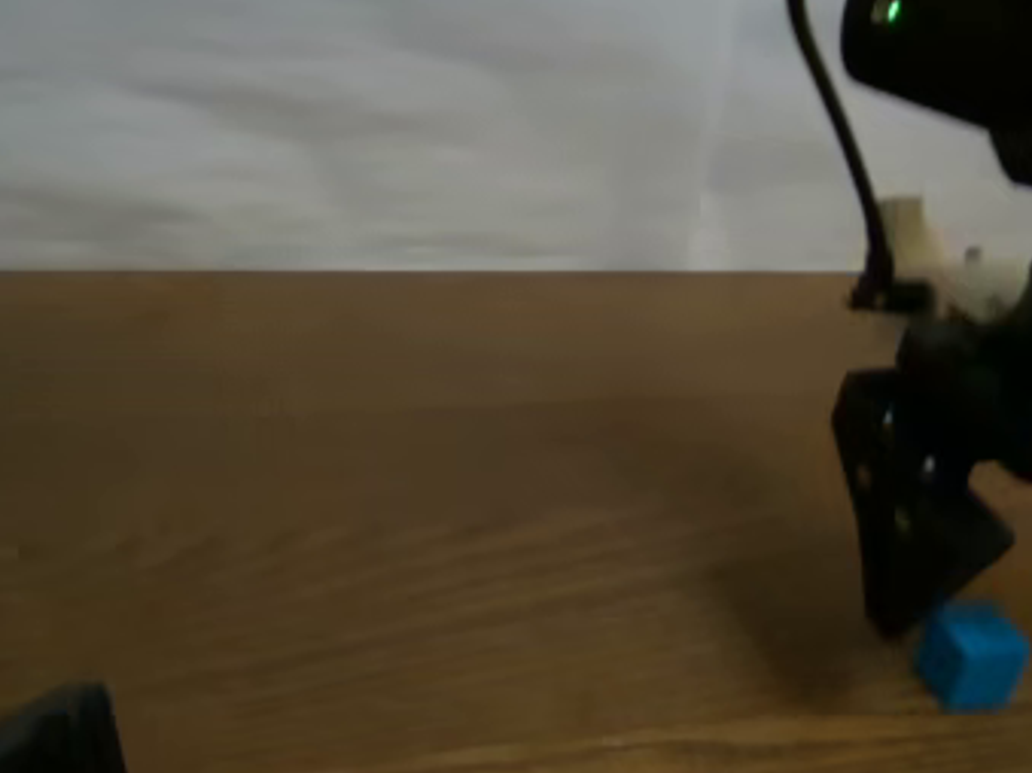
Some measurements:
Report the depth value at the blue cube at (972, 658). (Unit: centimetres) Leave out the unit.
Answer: 34.1
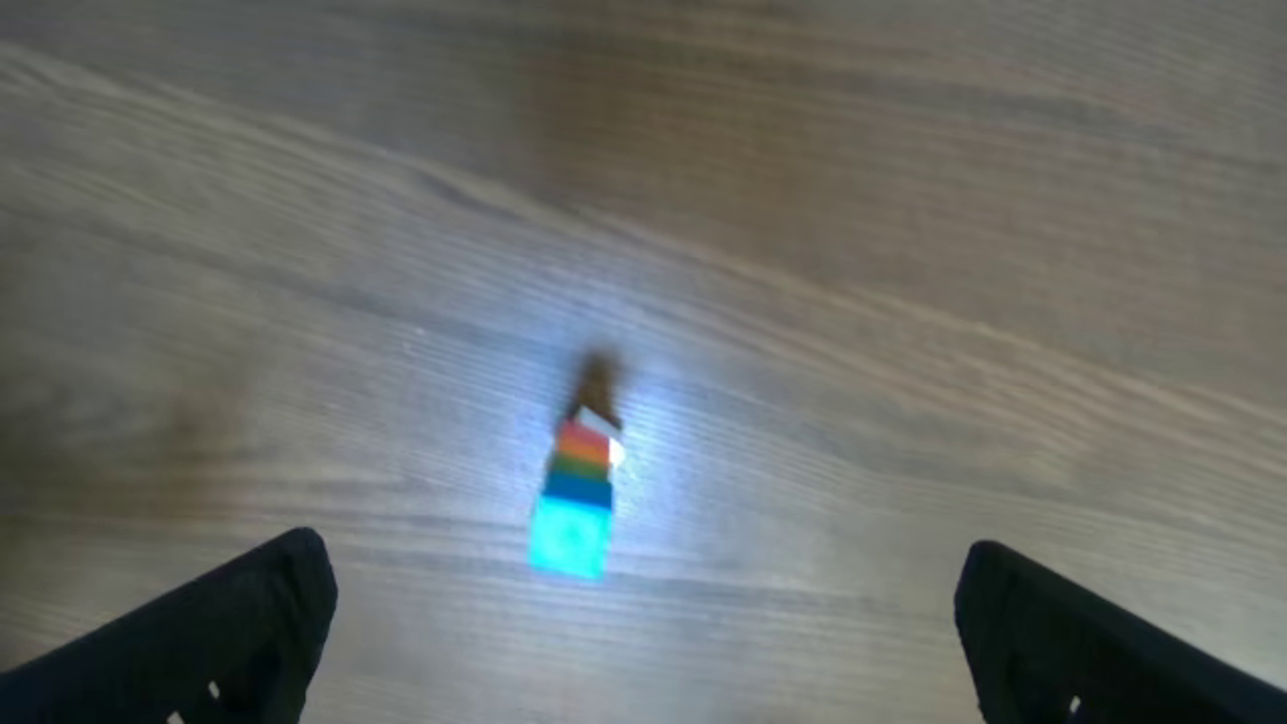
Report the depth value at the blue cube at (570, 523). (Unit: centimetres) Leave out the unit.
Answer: 23.0
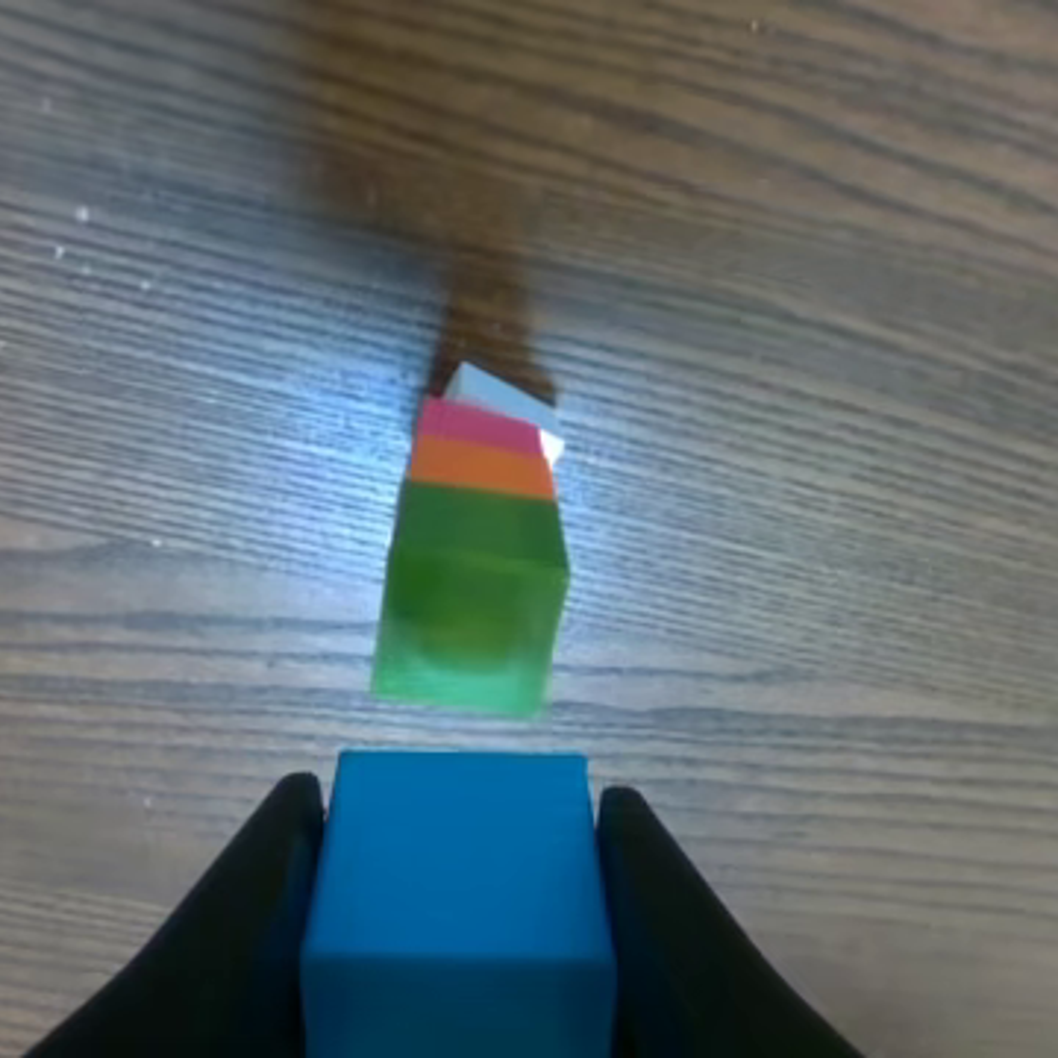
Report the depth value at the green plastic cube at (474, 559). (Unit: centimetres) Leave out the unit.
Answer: 13.8
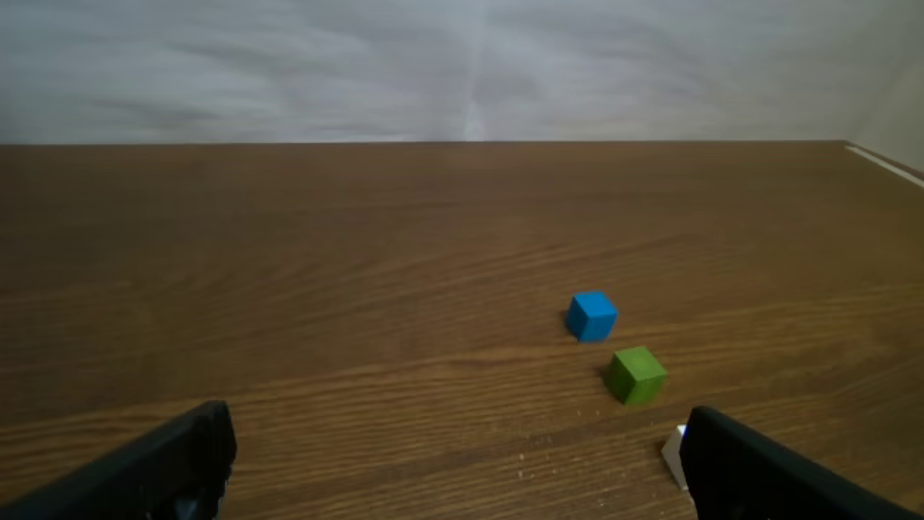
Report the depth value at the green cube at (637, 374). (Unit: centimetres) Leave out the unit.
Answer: 30.9
